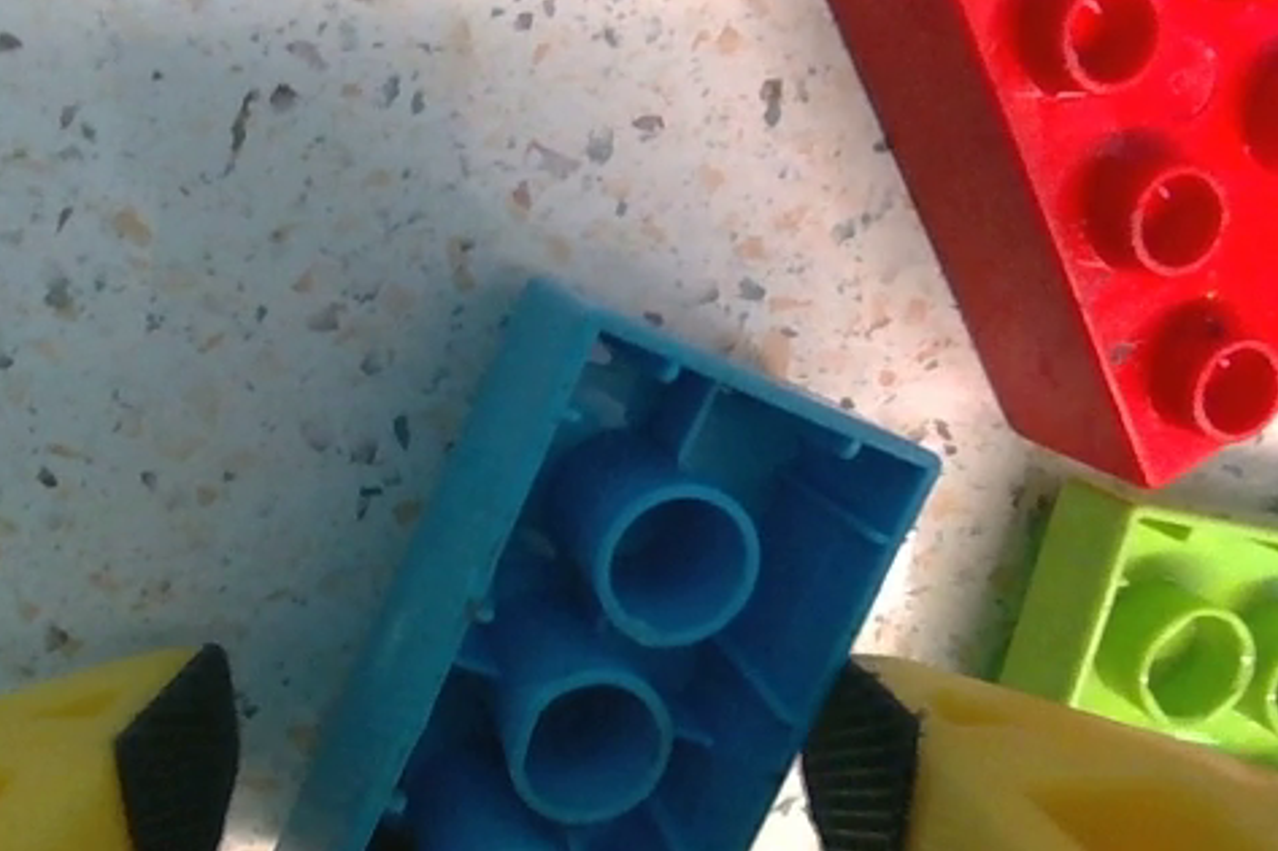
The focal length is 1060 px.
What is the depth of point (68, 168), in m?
0.087
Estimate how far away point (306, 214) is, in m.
0.092
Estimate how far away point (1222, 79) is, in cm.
8.5
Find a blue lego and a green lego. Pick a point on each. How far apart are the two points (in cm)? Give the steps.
Blue lego: at (657, 538), depth ≈ 9.1 cm
Green lego: at (1203, 630), depth ≈ 10.7 cm
Gap in the image plane ≈ 6.0 cm
Depth gap = 10.7 - 9.1 = 1.6 cm
Straight-line distance = √(gap in the image plane² + depth gap²) = √(6.0² + 1.6²) = 6.2 cm
